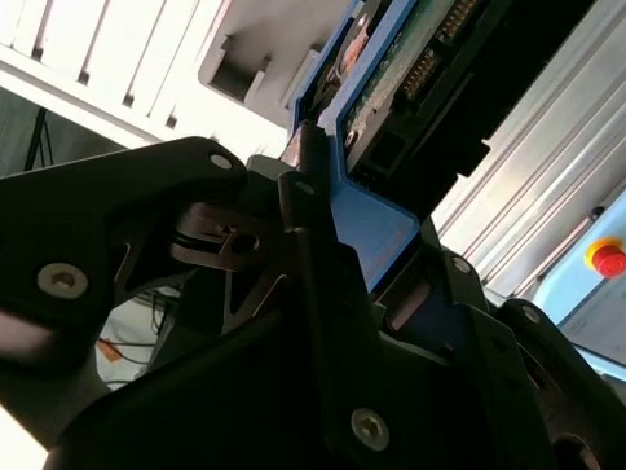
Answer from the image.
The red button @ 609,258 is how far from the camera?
approximately 18.0 inches

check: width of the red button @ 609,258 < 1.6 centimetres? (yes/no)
no

